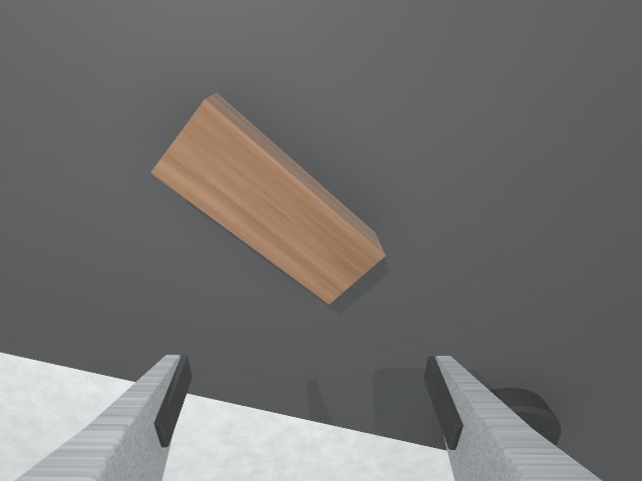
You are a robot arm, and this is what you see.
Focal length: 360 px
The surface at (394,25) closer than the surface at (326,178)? Yes.
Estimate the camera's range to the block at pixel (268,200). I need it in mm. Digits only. 180
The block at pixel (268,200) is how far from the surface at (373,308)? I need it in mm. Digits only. 118
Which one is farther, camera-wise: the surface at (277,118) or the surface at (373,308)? surface at (373,308)
